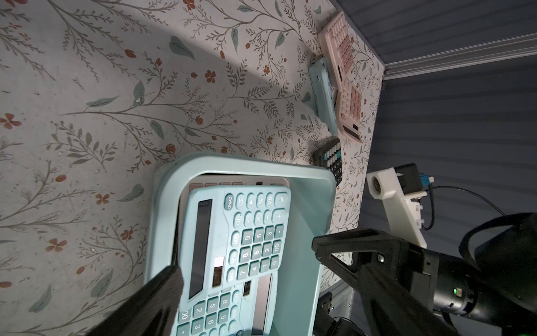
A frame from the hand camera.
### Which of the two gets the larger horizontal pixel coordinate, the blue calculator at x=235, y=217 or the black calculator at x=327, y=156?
the black calculator

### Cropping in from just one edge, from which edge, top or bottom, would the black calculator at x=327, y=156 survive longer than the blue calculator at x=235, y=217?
bottom

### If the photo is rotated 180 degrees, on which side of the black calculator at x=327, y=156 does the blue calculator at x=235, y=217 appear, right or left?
right

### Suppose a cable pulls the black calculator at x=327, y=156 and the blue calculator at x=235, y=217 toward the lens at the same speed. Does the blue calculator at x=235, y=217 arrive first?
yes

